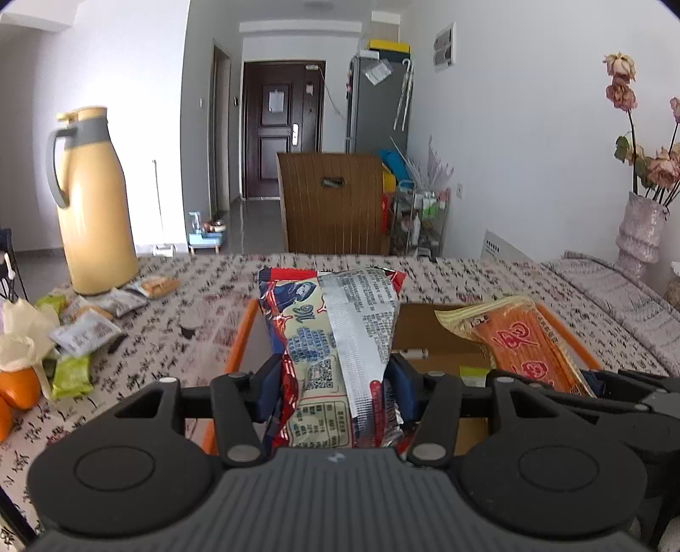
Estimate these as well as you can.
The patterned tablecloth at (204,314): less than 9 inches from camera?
No.
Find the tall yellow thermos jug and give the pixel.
(96,204)
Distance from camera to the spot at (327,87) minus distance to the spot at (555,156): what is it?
115.1 inches.
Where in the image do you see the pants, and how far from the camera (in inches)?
Not in this picture.
